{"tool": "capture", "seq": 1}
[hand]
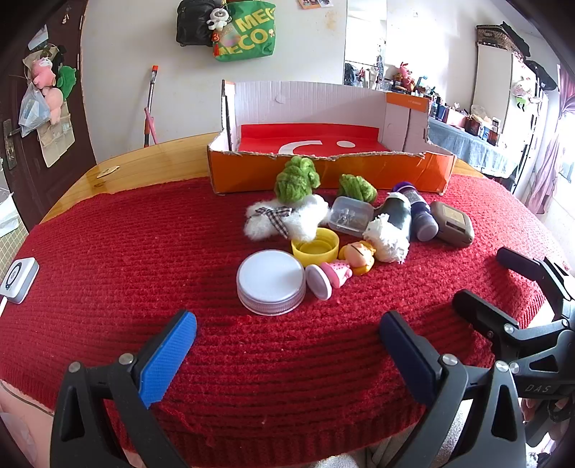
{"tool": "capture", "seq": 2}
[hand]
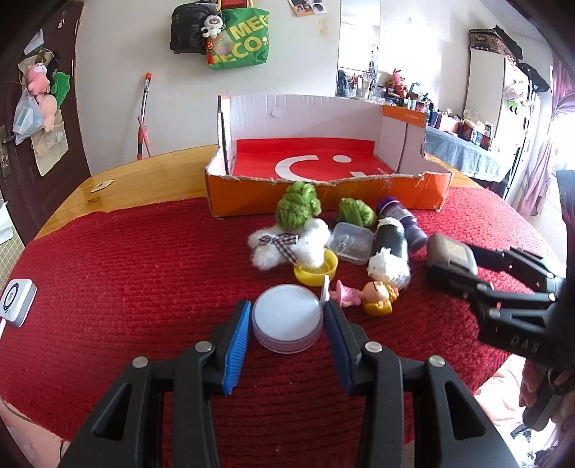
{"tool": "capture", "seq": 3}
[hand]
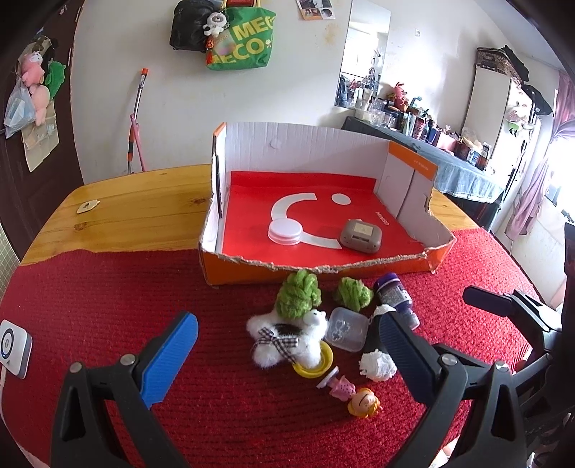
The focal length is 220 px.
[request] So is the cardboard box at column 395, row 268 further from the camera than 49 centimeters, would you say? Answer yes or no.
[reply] No
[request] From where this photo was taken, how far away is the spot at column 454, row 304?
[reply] I'd say 20.3 centimeters.
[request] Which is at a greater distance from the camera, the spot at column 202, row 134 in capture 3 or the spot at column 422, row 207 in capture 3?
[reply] the spot at column 202, row 134 in capture 3
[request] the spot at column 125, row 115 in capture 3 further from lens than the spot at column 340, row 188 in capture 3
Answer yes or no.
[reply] Yes
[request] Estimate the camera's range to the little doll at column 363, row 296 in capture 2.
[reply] About 12.7 centimeters from the camera.
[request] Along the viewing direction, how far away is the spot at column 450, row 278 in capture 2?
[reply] 12.2 centimeters, roughly.
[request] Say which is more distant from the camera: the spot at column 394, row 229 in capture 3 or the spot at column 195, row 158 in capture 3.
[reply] That's the spot at column 195, row 158 in capture 3.
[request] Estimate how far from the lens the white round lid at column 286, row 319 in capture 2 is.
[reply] About 10.9 centimeters from the camera.
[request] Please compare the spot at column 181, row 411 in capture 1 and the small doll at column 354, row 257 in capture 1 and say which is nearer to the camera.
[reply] Should be the spot at column 181, row 411 in capture 1.
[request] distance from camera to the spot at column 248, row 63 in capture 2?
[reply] Roughly 92.7 centimeters.
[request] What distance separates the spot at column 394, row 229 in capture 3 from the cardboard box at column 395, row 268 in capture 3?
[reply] That's roughly 11.9 centimeters.
